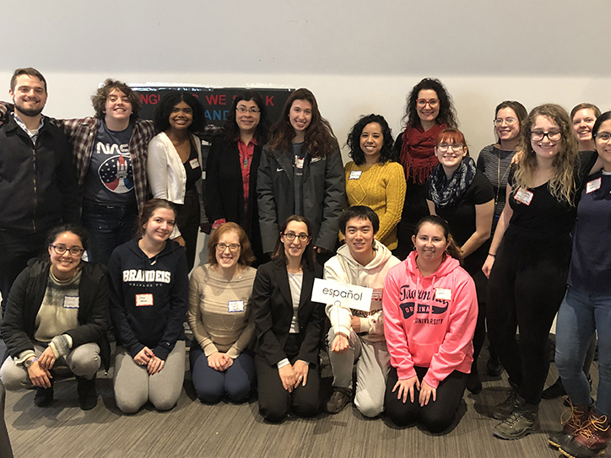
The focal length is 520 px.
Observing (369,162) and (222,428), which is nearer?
(222,428)

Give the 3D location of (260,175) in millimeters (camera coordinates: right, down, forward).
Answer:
(-284, -339, 3317)

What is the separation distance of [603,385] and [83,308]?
275cm

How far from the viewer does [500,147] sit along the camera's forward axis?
3.16m

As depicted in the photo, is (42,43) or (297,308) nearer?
(297,308)

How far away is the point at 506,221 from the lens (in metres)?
2.66

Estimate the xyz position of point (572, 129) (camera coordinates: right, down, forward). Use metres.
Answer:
(1.25, -0.47, 2.34)

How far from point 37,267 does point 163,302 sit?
715 mm

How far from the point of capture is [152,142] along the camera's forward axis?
3.33 m

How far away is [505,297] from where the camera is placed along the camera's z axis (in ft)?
8.61

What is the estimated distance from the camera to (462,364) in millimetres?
2739

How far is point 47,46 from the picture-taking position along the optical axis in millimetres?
4234

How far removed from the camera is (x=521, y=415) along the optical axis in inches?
105

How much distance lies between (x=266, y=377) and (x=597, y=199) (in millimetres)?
1923

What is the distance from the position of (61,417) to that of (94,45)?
110 inches

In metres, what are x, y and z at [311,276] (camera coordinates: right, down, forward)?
(0.04, 0.28, 3.04)

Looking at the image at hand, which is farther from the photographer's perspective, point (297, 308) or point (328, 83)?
point (328, 83)

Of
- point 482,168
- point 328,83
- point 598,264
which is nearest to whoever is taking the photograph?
point 598,264

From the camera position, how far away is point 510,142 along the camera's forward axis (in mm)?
3125

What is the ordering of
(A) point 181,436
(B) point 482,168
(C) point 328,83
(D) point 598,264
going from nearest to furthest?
1. (D) point 598,264
2. (A) point 181,436
3. (B) point 482,168
4. (C) point 328,83

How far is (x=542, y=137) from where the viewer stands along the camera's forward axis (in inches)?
90.9

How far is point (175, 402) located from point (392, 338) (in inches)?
50.6

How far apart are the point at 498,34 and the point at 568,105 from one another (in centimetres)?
72
